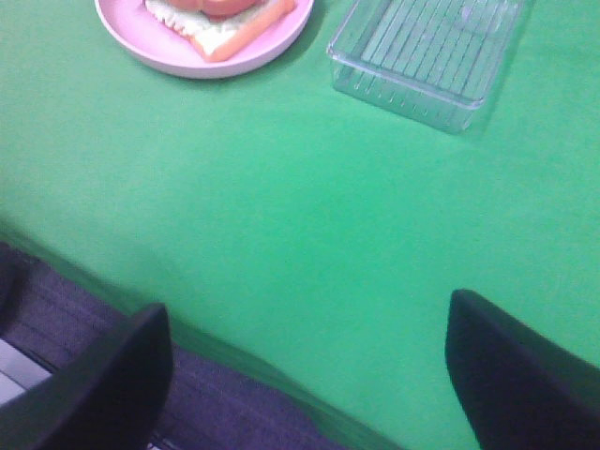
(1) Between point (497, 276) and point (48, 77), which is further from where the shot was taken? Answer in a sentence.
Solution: Of point (48, 77) and point (497, 276), the one farther from the camera is point (48, 77).
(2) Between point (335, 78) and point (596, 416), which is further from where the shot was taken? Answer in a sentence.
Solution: Of point (596, 416) and point (335, 78), the one farther from the camera is point (335, 78).
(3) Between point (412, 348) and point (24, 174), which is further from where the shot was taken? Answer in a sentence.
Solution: Of point (24, 174) and point (412, 348), the one farther from the camera is point (24, 174).
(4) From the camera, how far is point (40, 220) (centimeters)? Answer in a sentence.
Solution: The camera sees point (40, 220) at a depth of 37.0 centimetres.
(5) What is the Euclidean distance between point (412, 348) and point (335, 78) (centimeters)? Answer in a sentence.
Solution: The distance of point (412, 348) from point (335, 78) is about 23.5 centimetres.
